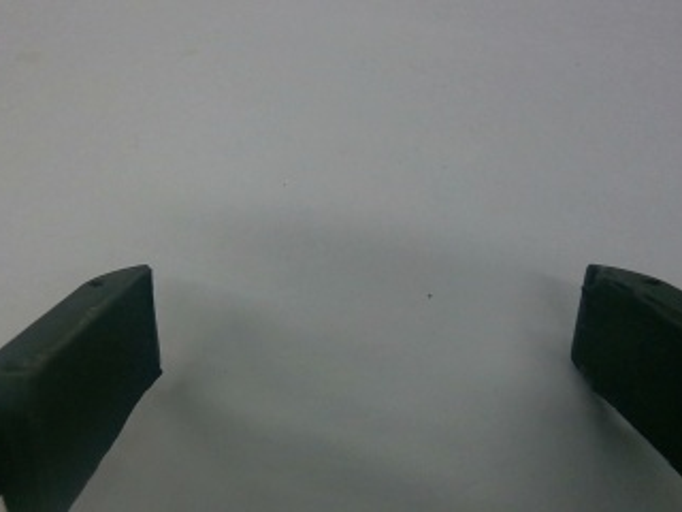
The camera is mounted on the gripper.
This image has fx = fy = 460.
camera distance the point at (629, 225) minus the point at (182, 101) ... -26 millimeters
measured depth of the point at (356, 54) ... 159 millimeters
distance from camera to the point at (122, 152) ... 139 millimeters
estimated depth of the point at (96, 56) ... 162 millimeters
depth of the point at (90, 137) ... 143 millimeters
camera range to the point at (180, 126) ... 144 millimeters
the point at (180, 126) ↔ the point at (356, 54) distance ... 65 millimeters
